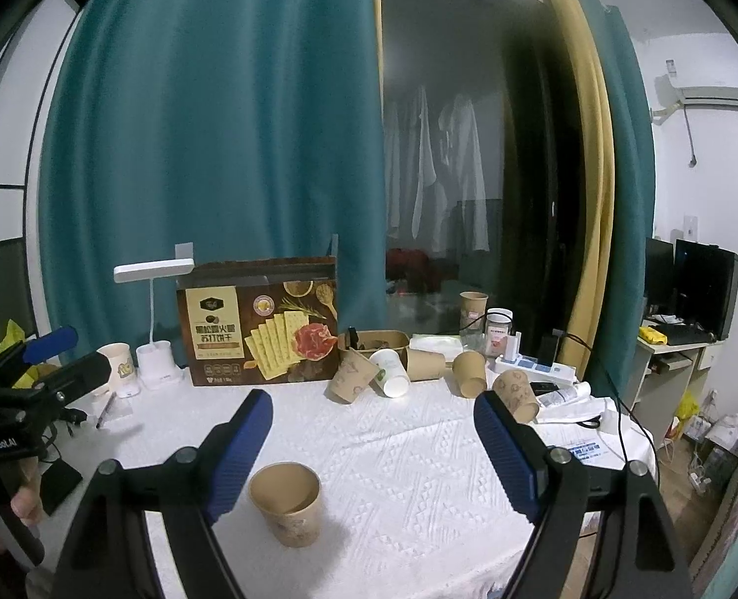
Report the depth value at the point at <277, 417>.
49.8 cm
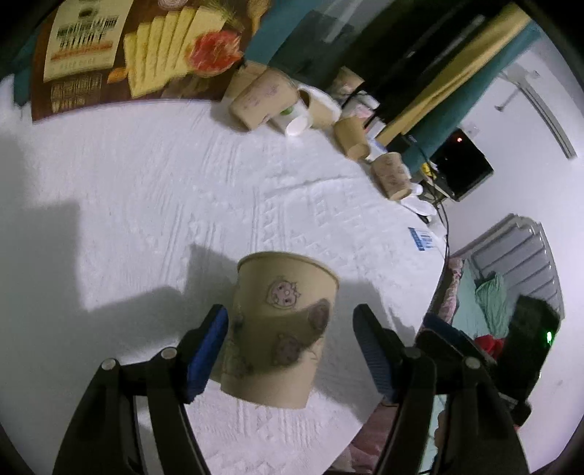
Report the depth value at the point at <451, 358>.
12.7 cm
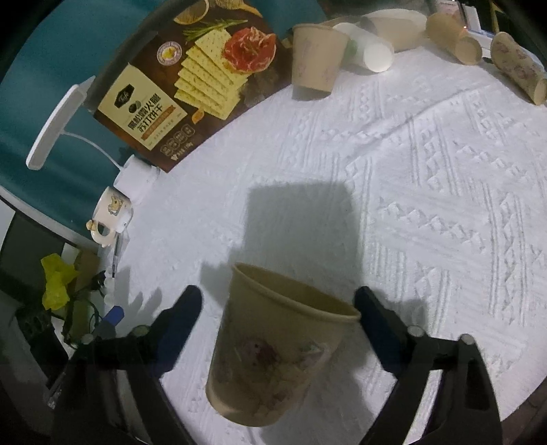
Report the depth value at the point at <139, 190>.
41.9 cm
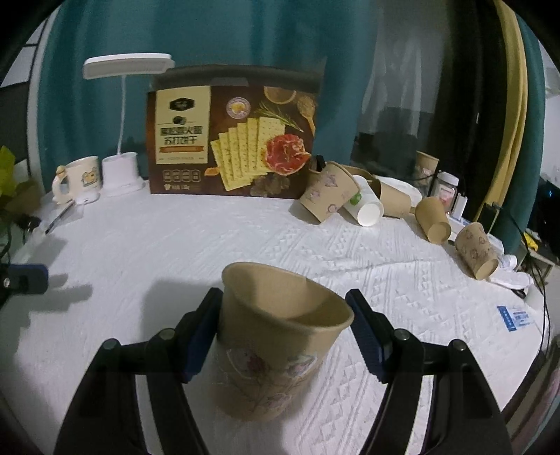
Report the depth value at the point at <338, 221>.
37.5 cm
